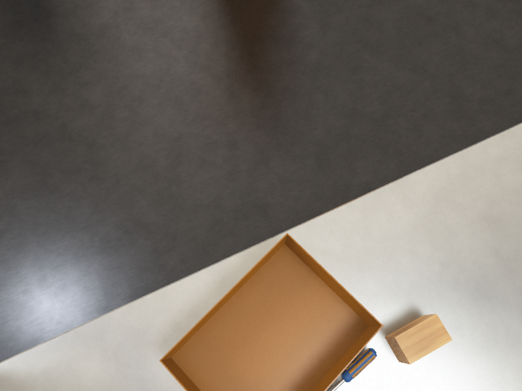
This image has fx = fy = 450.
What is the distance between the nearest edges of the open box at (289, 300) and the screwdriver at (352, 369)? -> 1.0cm.
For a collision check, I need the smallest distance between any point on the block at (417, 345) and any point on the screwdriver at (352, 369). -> 2.0cm.
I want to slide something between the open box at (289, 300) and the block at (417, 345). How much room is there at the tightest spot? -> 2.1cm.
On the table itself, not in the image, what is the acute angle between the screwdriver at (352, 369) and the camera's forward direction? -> 49 deg.
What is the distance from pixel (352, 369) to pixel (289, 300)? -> 11.2cm.
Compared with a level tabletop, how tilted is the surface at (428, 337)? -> 0 deg.
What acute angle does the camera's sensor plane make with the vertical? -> 73 deg.
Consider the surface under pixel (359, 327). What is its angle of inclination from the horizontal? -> 0 deg.
